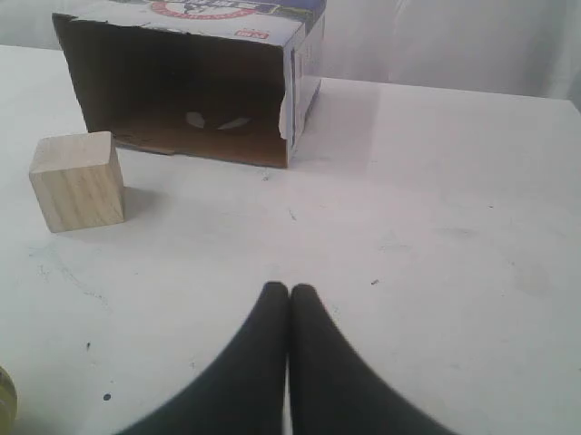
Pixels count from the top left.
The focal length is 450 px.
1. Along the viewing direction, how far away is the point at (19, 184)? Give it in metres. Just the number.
0.452
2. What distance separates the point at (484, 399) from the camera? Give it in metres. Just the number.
0.272
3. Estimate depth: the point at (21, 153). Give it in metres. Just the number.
0.503
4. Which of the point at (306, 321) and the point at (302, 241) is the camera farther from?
point at (302, 241)
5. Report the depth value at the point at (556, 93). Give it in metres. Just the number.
0.741
